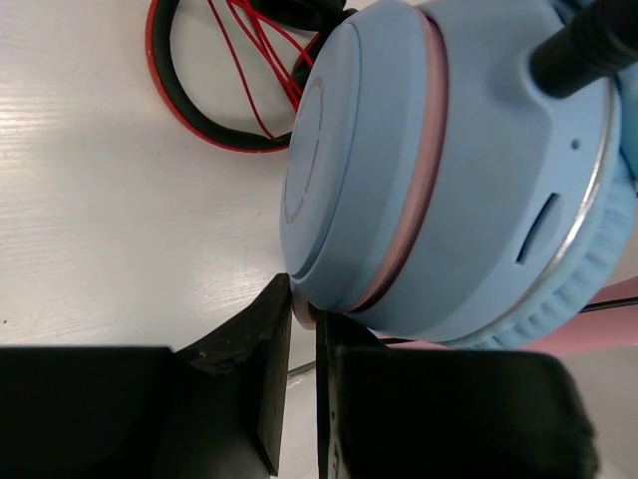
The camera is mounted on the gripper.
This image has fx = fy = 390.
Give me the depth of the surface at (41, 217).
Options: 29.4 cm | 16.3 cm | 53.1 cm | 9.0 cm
29.4 cm
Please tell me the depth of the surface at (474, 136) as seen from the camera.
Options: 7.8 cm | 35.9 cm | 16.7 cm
7.8 cm
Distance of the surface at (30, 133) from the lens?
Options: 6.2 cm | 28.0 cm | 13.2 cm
28.0 cm
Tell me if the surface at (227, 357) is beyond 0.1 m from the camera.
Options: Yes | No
No
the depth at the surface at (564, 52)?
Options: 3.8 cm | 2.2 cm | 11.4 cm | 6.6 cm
6.6 cm
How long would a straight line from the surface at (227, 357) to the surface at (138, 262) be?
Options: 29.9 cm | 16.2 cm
29.9 cm
